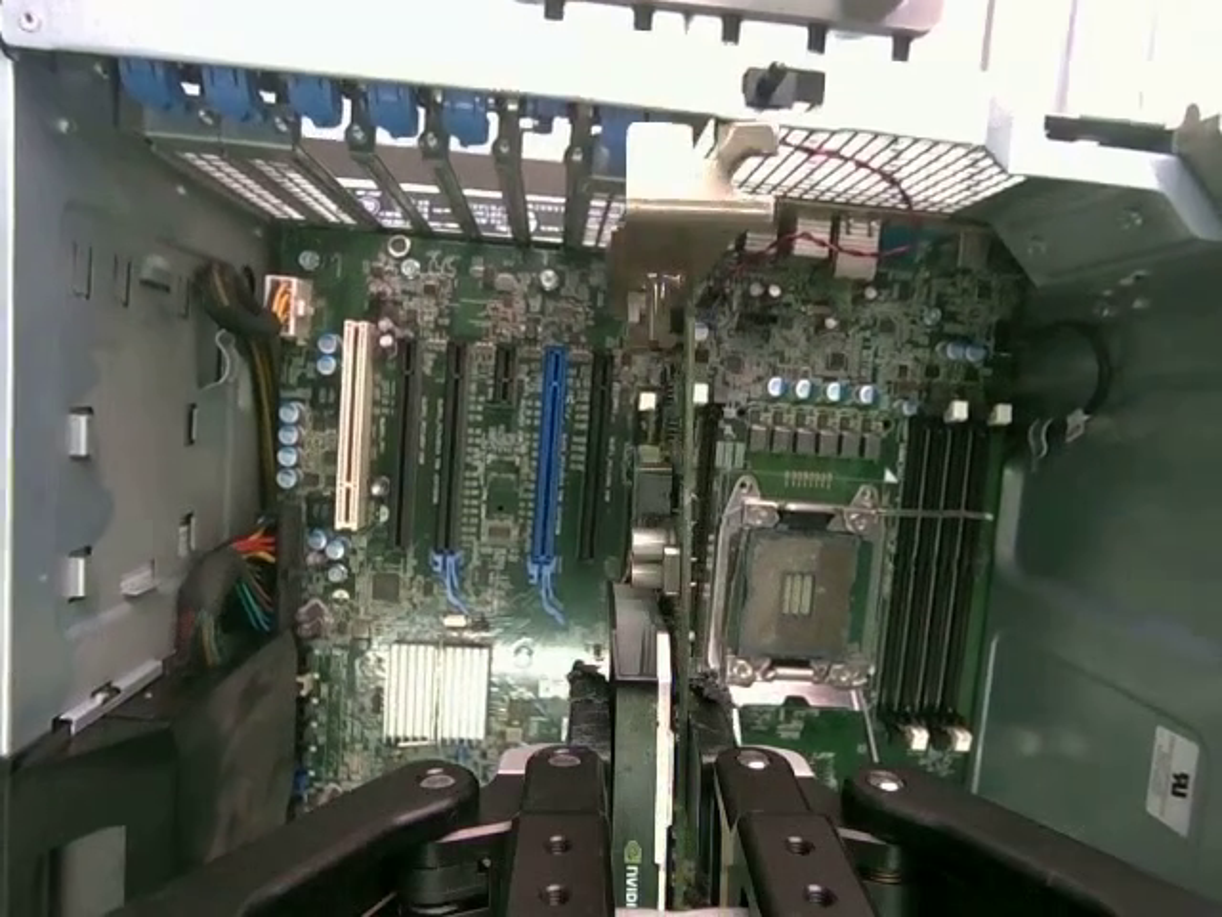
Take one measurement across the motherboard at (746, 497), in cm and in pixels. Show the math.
Actual size ≈ 30.9 cm
Edge pixels: (301, 517), (995, 486)
Size in pixels = √((995 − 301)² + (517 − 486)²) = 695 px
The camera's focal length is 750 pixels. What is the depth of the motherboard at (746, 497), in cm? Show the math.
Depth = focal length × actual size / size in pixels = 750 × 30.9 / 695 = 33.3 cm
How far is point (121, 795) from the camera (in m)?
0.20
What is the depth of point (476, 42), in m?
0.17
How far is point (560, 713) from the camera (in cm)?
33.7
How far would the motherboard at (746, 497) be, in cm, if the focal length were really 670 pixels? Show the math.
Depth = focal length × actual size / size in pixels = 670 × 30.9 / 695 = 29.8 cm
